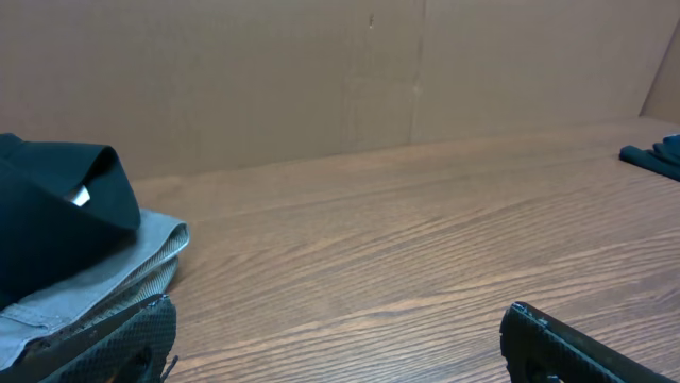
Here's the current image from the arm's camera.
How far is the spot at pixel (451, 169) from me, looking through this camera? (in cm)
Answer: 59.7 cm
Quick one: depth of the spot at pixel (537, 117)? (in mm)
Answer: 773 mm
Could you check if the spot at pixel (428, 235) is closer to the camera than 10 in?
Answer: no
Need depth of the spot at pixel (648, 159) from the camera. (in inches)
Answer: 23.7 in
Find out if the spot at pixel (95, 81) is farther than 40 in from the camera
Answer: no
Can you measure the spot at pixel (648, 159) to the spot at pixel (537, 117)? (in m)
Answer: 0.226 m
